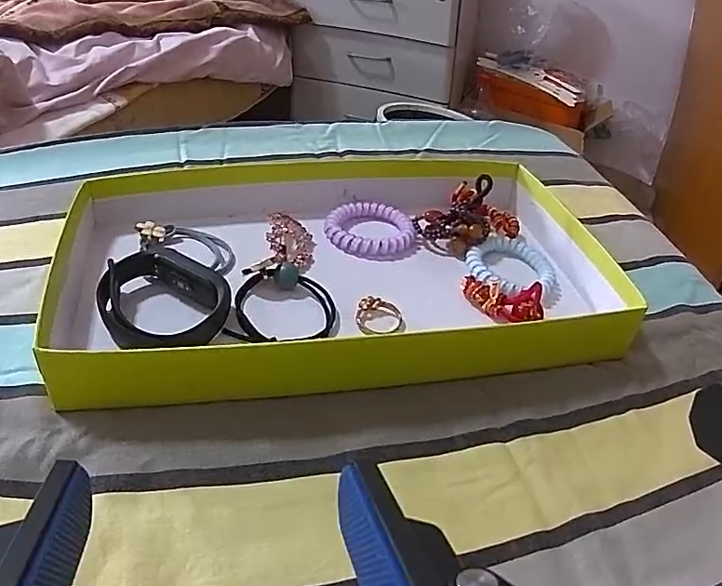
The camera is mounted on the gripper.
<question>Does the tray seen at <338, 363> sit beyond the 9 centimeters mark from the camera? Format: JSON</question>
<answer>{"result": true}</answer>
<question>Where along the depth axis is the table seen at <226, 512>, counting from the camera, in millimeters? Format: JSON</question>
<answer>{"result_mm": 187}</answer>
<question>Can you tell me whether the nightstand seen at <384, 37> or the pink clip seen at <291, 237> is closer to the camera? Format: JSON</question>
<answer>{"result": "pink clip"}</answer>
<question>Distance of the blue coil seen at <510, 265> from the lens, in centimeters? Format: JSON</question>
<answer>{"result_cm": 32.9}</answer>
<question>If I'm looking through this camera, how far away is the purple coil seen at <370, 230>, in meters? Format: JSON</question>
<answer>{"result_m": 0.341}</answer>
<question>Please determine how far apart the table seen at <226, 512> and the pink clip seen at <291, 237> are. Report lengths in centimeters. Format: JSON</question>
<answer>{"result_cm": 16.8}</answer>
